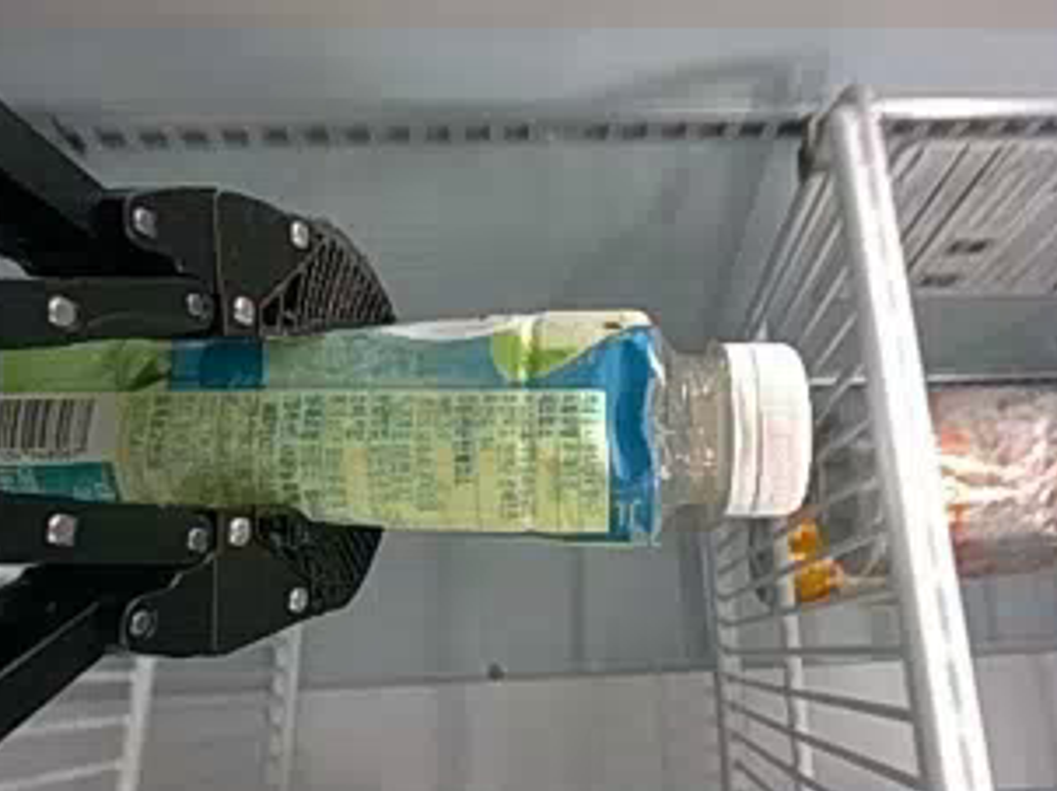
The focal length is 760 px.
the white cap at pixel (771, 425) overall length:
3 centimeters
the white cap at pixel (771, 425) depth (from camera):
14 centimeters
